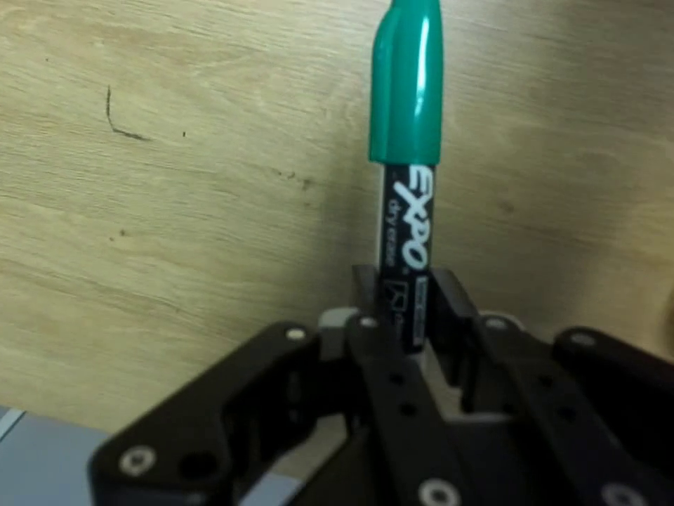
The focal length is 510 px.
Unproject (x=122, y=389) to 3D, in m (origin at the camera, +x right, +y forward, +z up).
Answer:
(-0.175, 0.407, -0.111)

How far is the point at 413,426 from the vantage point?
8.6 centimetres

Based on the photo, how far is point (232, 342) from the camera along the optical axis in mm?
381

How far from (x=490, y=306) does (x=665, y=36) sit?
0.585ft

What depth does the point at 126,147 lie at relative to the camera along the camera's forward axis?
1.070ft

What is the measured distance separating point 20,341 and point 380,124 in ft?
1.235

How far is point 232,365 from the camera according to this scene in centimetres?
10.7

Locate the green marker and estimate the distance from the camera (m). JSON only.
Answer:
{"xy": [407, 92], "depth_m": 0.150}

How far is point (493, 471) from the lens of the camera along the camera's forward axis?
0.282 ft

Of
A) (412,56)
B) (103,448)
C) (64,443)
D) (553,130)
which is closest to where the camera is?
(103,448)

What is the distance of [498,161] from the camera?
314 mm

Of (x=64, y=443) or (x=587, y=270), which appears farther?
(x=64, y=443)

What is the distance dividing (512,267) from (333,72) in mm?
168

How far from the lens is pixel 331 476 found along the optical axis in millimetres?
83

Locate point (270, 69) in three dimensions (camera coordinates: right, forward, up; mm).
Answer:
(-39, 301, 108)

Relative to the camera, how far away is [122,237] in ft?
1.157

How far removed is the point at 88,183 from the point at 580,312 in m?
0.339

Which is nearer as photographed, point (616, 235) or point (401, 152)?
point (401, 152)
